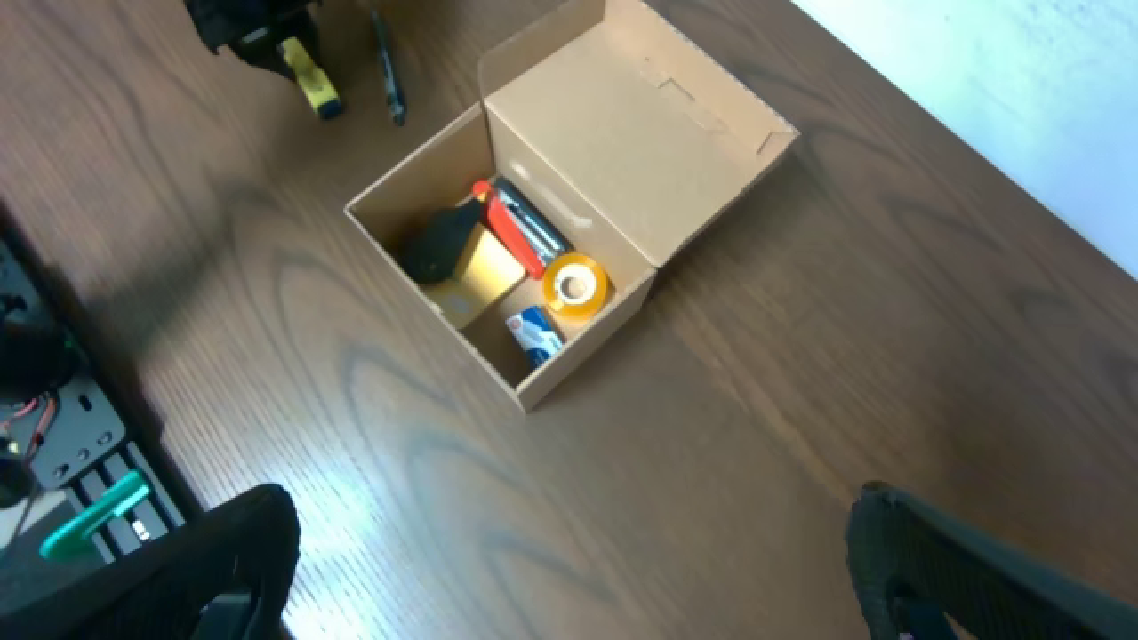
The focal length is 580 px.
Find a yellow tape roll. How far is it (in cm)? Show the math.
Pixel: (575, 283)
Opposite edges: (575, 253), (575, 319)
Size in pixels = 319 - 253 = 66 px
Physical size ≈ 5.8 cm
Depth = focal length × physical size / size in pixels = 580 × 5.8 / 66 = 51.0 cm
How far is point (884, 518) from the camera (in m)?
0.082
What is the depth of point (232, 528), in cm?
8.1
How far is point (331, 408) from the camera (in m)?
0.481
